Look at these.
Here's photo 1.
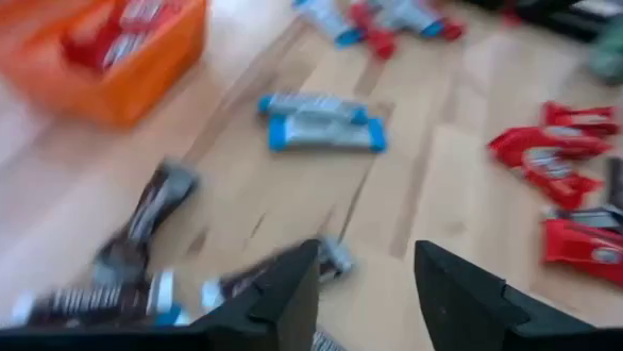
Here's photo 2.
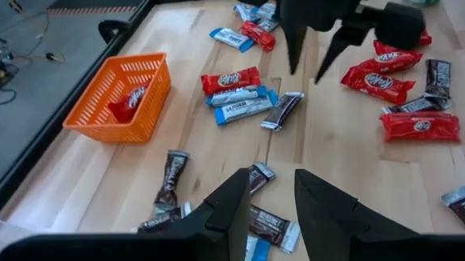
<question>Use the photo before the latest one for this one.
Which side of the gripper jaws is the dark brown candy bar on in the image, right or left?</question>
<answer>left</answer>
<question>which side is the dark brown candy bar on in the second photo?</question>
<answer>right</answer>
